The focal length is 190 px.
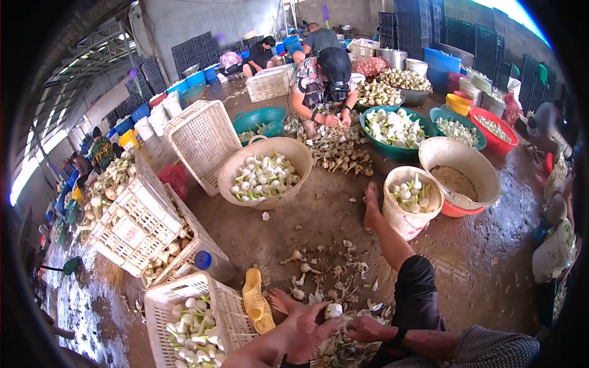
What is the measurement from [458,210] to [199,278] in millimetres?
1168

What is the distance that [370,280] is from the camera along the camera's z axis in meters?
0.700

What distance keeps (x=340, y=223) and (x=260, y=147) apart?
0.728m

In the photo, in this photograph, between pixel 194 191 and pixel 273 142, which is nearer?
pixel 273 142

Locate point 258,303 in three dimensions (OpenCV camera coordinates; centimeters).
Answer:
(-16.0, 43.3, 61.5)

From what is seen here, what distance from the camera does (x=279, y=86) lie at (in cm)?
224.1

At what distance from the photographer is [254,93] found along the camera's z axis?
228.7 centimetres

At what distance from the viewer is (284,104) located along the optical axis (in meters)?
2.086

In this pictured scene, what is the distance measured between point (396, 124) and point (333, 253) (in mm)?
919

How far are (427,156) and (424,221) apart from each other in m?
0.522

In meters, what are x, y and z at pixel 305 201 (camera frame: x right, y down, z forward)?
(0.032, 0.060, 1.019)

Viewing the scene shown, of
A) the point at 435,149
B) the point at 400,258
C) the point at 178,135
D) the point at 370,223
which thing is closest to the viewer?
the point at 400,258

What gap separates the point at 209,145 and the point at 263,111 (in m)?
0.660

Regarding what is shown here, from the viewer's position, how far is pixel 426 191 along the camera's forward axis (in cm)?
72.6

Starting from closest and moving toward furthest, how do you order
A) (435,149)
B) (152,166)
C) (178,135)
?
(435,149) → (178,135) → (152,166)

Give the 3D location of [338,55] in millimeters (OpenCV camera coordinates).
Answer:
(203, -714, 799)

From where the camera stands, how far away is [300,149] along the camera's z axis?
1.098m

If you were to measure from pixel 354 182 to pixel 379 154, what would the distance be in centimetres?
30.3

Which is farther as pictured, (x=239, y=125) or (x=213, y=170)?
(x=239, y=125)

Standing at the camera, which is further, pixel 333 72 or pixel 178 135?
pixel 178 135

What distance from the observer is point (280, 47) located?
5.378 metres

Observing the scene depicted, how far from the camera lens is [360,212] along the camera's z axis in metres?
0.926

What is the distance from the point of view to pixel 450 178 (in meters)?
0.897
